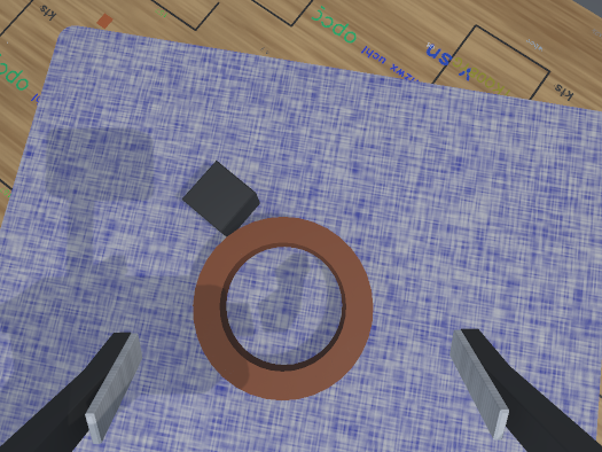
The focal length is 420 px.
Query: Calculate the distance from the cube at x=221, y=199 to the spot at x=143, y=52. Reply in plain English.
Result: Straight-line distance, the cube at x=221, y=199 to the spot at x=143, y=52: 14 centimetres.
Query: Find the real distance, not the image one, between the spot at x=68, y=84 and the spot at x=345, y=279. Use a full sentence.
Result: The distance from the spot at x=68, y=84 to the spot at x=345, y=279 is 24 centimetres.
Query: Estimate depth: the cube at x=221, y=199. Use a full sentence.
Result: The depth at the cube at x=221, y=199 is 25 centimetres.
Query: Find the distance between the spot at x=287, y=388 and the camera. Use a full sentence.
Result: Relative to the camera, the spot at x=287, y=388 sits at a depth of 24 centimetres.
